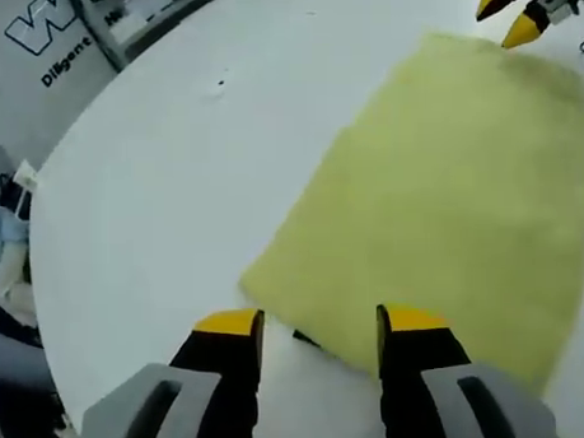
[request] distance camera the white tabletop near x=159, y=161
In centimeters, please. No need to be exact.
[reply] 30
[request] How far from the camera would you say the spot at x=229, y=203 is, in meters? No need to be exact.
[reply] 0.23
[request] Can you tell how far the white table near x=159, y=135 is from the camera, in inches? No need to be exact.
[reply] 13
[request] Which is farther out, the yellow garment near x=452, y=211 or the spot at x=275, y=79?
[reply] spot at x=275, y=79
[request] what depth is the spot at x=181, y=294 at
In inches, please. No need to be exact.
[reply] 8
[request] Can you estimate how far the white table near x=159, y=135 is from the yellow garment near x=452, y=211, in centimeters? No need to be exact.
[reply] 35
